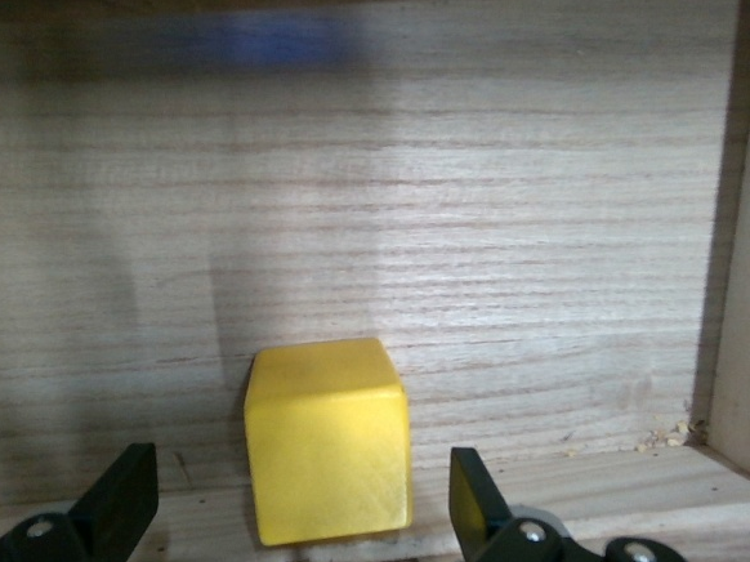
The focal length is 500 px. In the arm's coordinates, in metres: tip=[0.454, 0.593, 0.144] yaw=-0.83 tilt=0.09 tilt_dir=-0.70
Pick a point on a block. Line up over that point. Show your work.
Block: pixel (329, 440)
Spot straight below the gripper: (308, 459)
Error right in the picture ≈ 0.006 m
Error up in the picture ≈ 0.013 m
Picture right, in the arm's axes = (cos(yaw), sin(yaw)) = (cos(-0.83), sin(-0.83)) = (0.675, -0.738)
Picture up, in the arm's axes = (-sin(yaw), cos(yaw)) = (0.738, 0.675)
Move = error right × picture right + error up × picture up = 0.006 × (0.675, -0.738) + 0.013 × (0.738, 0.675) = (0.014, 0.004) m
Goal = tip + move = (0.454, 0.593) + (0.014, 0.004) = (0.468, 0.597) m
Length of the move = √(0.014² + 0.004²) = 0.015 m
Lined up before moving (within 0.02 m)? 0.015 < 0.02, so yes
